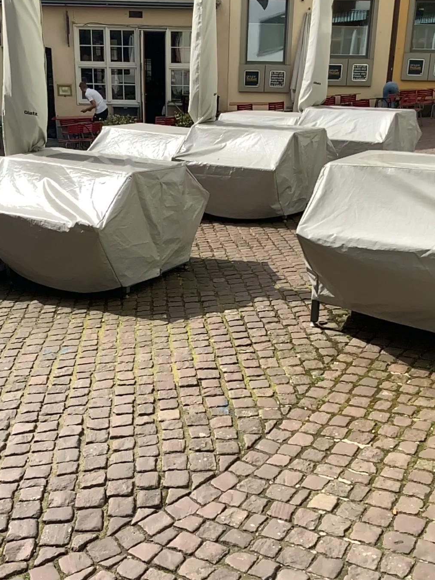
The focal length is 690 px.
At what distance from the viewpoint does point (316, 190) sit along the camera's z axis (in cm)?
380

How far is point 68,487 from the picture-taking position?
102 inches

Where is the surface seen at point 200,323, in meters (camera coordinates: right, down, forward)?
(-0.11, 0.20, 4.23)

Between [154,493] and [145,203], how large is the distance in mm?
2725

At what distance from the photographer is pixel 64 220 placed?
4637 mm

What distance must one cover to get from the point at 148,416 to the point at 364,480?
104 cm

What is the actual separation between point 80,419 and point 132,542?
3.04ft

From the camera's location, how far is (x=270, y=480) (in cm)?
257

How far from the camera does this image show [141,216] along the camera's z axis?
16.0 feet

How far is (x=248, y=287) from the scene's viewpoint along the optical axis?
4.86 m

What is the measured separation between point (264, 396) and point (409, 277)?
937mm

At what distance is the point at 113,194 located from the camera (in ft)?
15.5

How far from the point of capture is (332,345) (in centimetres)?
377

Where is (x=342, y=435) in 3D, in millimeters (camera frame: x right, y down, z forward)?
(522, 611, 2858)

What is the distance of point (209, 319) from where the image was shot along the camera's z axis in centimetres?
428

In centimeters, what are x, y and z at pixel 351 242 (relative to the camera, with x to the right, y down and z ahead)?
(67, -24, 347)
